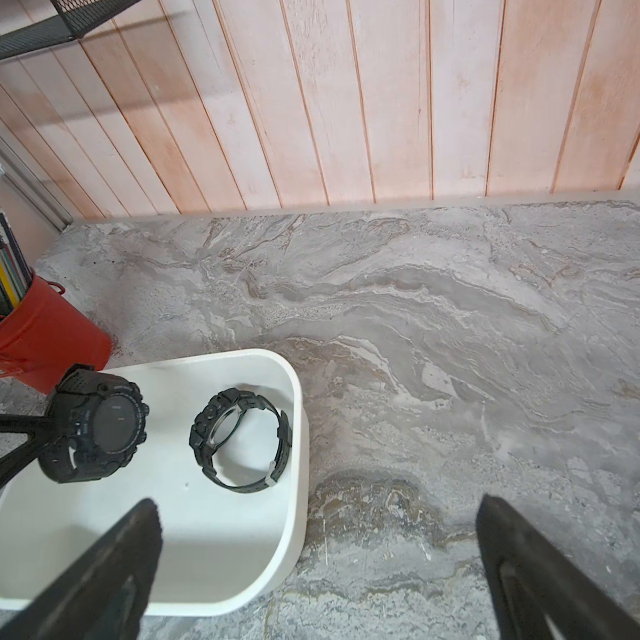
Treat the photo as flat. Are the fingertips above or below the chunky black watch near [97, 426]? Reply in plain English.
The fingertips appear below the chunky black watch near [97, 426] in the photo.
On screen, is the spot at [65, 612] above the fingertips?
No.
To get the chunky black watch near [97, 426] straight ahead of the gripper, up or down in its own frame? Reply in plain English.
In the gripper frame, the vertical direction toward the chunky black watch near [97, 426] is down.
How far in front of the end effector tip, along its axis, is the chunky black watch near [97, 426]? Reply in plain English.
Measured along the approach axis, the fingertips are short of the chunky black watch near [97, 426] by 12.8 cm.
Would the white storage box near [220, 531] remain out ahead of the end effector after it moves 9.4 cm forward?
yes
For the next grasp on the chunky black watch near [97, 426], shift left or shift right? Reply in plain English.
Relative to the end effector, the chunky black watch near [97, 426] falls on the left.
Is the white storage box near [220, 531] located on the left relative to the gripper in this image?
yes
